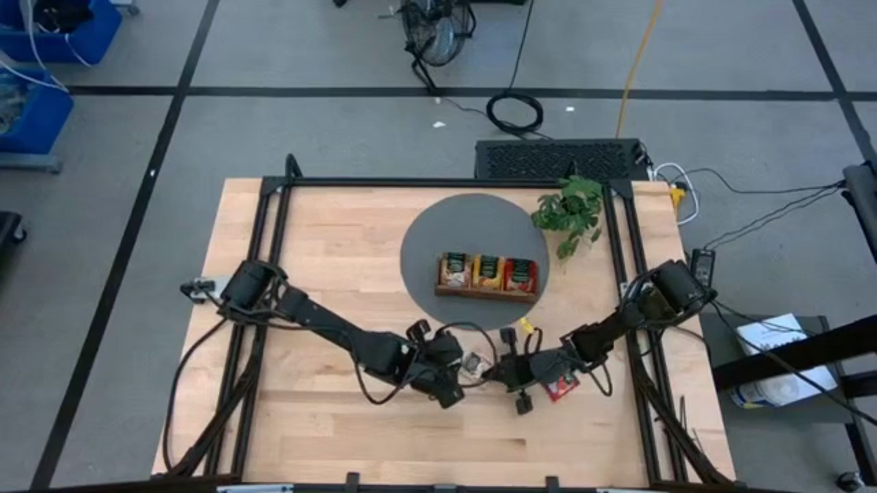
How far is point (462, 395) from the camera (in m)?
0.848
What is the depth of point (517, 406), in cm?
90.2
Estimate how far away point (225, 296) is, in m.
0.675
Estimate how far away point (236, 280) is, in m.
0.682
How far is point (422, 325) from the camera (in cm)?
90.7
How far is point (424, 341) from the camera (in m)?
0.909
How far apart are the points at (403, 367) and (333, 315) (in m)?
0.156
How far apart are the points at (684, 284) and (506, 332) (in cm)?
38.3
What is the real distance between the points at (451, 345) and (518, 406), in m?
0.206
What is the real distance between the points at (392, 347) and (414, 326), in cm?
16.7
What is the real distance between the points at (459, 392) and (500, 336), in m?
0.161
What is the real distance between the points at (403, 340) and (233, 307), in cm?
28.2
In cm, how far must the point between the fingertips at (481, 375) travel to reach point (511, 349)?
9.5
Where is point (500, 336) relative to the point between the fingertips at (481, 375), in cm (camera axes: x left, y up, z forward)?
-3.8, 9.7, -3.8
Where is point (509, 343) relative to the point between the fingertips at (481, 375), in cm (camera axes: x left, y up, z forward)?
-5.4, 8.4, -4.8
